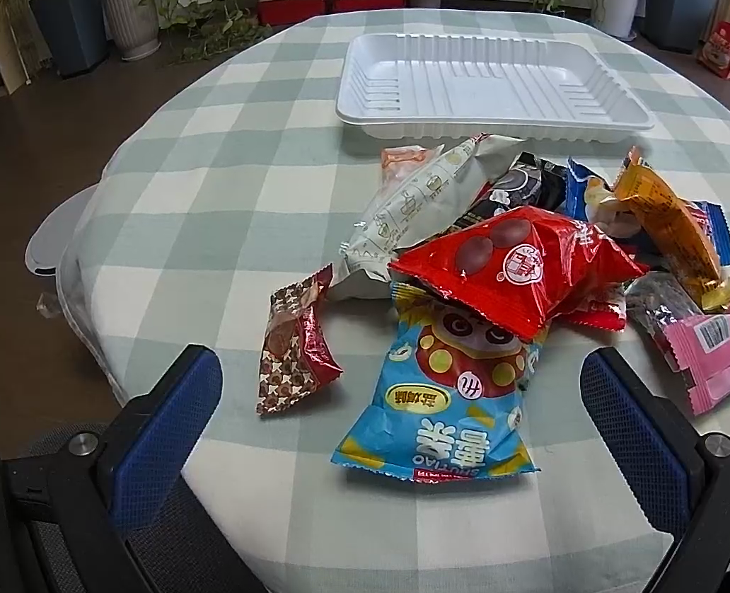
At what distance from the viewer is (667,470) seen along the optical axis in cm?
6.3

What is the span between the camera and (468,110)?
362 millimetres

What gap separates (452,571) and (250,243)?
0.730ft

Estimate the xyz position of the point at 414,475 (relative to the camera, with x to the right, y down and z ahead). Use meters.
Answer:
(0.018, 0.072, 0.164)

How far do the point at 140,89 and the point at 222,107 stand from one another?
5.282 ft

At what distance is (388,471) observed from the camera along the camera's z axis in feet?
0.543

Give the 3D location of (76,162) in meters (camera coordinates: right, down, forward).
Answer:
(-1.075, -0.437, 1.296)

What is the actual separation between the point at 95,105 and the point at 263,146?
1800 millimetres

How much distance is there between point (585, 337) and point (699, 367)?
6.7cm

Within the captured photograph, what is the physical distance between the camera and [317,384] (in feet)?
0.660

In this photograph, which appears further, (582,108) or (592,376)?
(582,108)

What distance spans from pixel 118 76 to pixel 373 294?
7.302 feet

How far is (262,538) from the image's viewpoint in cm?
16.7

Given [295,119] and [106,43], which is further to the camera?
[106,43]

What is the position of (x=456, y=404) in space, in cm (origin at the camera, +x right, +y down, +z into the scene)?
(3.6, 4.4, 17.1)

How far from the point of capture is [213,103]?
407 mm

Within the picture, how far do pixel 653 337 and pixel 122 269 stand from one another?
333 millimetres

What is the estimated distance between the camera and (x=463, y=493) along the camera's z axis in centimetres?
17.4

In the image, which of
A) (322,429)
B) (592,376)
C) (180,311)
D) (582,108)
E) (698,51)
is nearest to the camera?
(592,376)

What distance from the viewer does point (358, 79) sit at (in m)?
0.376

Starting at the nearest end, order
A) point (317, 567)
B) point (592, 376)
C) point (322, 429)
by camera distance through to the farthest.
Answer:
point (592, 376), point (317, 567), point (322, 429)

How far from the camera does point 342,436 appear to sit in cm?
19.7

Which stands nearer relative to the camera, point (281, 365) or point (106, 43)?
point (281, 365)
